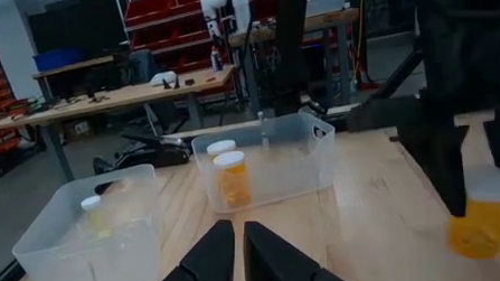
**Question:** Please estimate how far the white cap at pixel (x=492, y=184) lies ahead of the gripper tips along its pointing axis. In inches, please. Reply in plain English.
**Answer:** 6.5 in along the approach axis.

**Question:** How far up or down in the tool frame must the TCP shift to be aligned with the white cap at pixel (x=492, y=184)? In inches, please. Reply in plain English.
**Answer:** It's 1.8 in down.

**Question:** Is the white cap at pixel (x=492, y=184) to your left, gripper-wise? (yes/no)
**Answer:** No.

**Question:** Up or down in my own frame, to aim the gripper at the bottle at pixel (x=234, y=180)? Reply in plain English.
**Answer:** It's down.

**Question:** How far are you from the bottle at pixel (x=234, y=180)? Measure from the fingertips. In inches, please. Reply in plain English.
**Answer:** Around 15.7 in to the bottle at pixel (x=234, y=180).

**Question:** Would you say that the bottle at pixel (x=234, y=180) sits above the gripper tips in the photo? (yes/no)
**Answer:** Yes.

